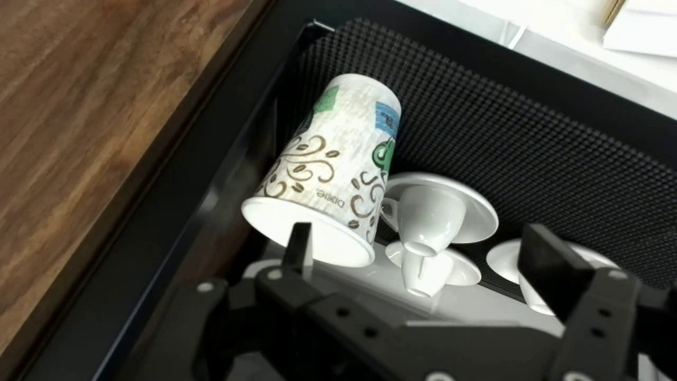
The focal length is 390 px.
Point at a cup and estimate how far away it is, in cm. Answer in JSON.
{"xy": [323, 186], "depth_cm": 22.1}
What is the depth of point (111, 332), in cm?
15.9
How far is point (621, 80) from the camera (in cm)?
80.3
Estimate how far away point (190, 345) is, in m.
0.086
